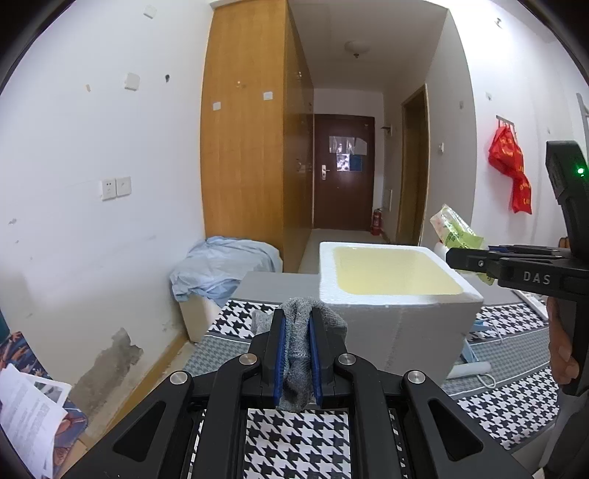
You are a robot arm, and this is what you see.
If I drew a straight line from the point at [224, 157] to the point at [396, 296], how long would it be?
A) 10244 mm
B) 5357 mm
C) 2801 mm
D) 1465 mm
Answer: D
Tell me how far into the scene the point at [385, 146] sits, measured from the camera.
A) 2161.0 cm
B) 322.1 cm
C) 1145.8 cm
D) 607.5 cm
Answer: B
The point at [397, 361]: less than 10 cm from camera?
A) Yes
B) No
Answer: B
